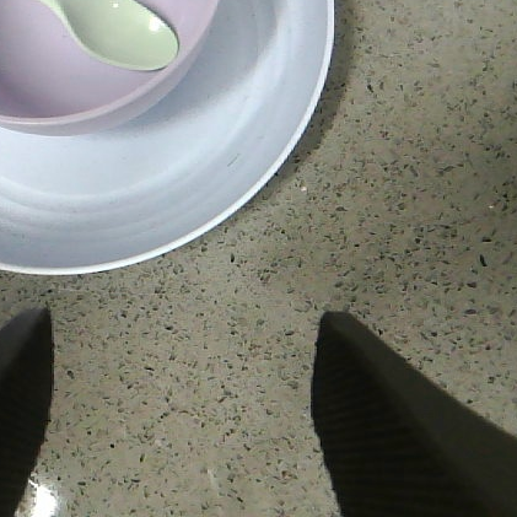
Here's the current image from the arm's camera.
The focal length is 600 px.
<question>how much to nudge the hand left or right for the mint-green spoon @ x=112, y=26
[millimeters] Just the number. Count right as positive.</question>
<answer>-31</answer>
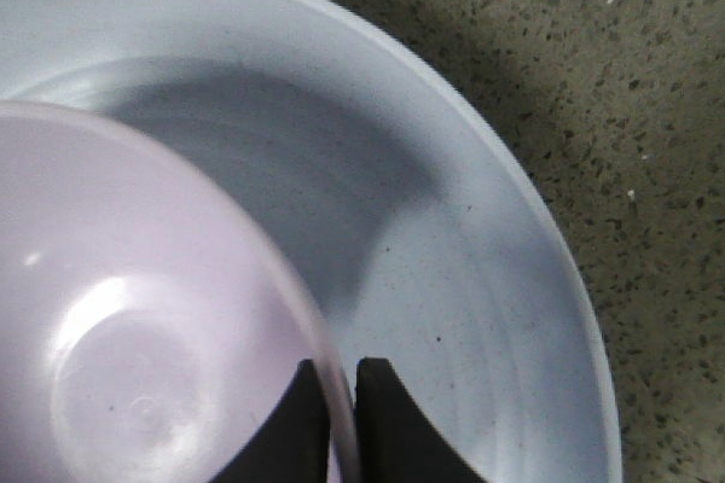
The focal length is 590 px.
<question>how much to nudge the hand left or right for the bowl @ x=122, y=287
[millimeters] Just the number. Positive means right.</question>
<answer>-58</answer>
